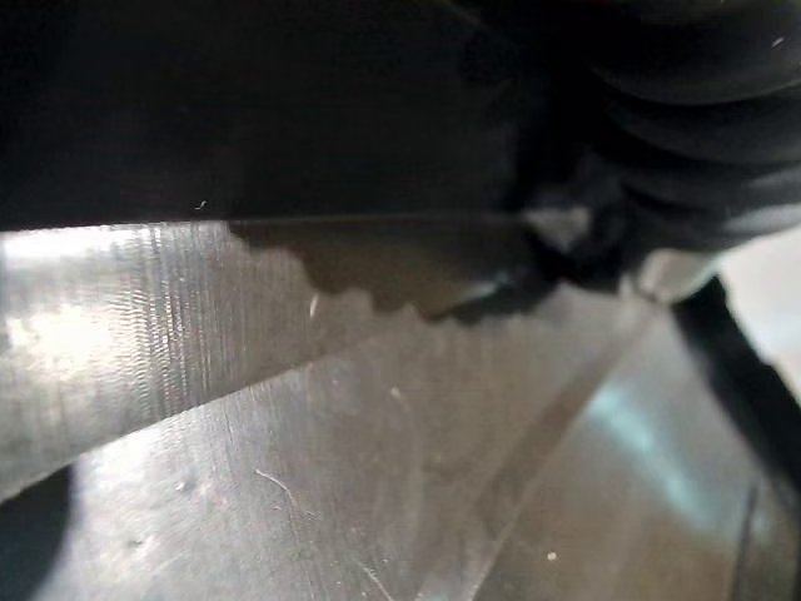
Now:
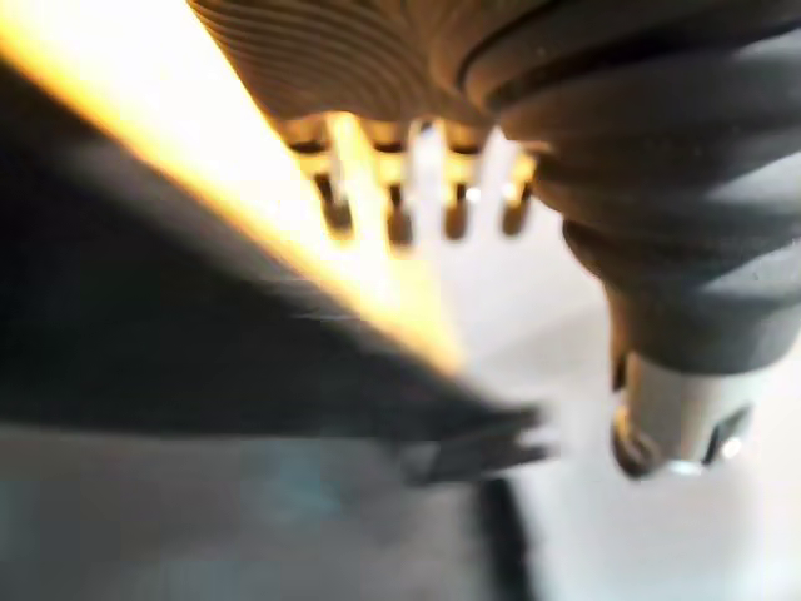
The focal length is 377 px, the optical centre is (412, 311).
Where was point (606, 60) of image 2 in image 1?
on the gripper
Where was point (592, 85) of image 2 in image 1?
on the gripper
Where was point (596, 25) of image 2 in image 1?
on the gripper
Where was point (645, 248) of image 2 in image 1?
on the gripper
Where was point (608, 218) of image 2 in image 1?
on the gripper
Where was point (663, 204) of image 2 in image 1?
on the gripper
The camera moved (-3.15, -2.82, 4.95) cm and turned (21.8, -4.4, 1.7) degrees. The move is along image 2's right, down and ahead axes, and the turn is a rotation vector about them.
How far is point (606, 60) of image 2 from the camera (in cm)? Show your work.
In image 1: it moves with the camera, so can't triangulate
Depth by eye ≈ 5.1 cm
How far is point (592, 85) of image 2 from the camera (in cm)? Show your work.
In image 1: it moves with the camera, so can't triangulate
Depth by eye ≈ 5.4 cm
